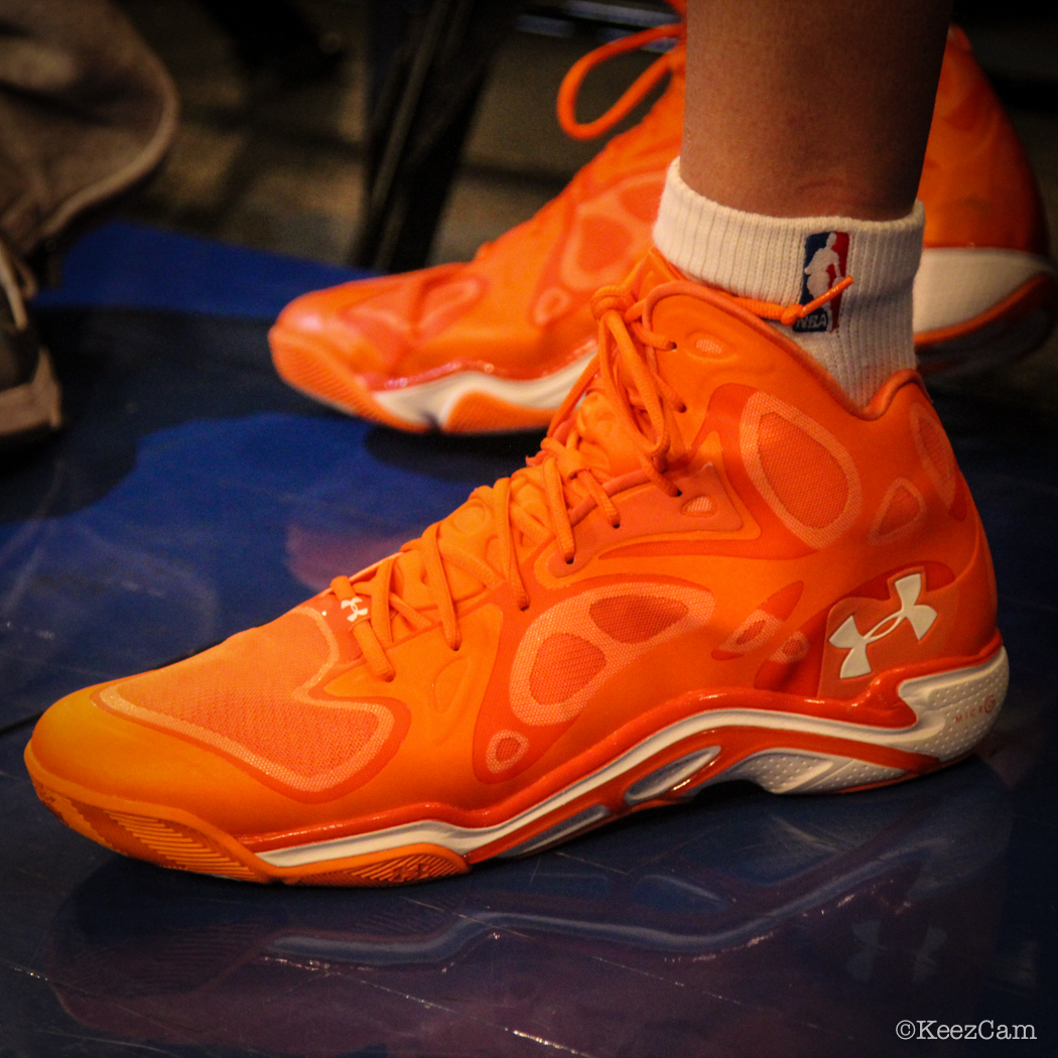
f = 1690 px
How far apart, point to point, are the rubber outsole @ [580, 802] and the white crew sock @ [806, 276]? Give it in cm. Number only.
18.4
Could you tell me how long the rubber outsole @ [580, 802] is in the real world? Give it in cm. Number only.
30.7
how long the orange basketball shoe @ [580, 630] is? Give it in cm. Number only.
30.9
